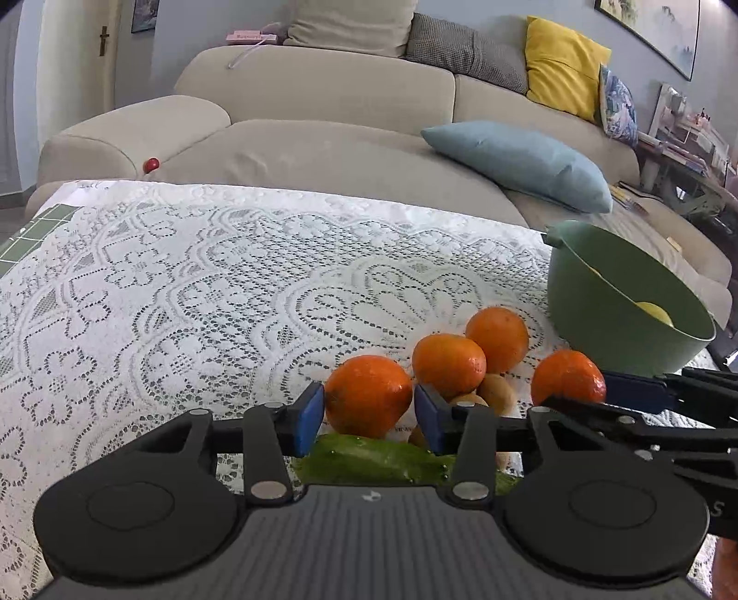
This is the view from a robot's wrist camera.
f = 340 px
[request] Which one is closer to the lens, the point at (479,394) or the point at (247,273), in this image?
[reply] The point at (479,394)
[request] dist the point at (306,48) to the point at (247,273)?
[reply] 109.8 centimeters
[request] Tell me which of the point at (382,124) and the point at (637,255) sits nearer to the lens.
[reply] The point at (637,255)
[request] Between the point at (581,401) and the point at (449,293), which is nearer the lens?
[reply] The point at (581,401)
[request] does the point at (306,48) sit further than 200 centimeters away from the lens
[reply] No
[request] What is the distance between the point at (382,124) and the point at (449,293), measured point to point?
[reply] 93.3 centimeters
